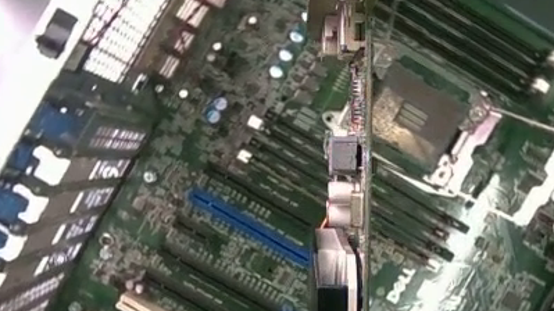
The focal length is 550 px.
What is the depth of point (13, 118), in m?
0.207
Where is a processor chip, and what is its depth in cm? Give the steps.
Pixel: (418, 118)
Endpoints: (395, 147), (431, 87)
Apparent size = √((431 − 395)² + (147 − 87)²) = 70 px
Actual size ≈ 4.6 cm
Distance from the camera = focal length × actual size ÷ apparent size = 550 × 4.6 ÷ 70 = 36.1 cm
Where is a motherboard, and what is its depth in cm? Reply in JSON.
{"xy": [501, 136], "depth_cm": 36.5}
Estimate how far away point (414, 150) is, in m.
0.360
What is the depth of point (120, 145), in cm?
31.0
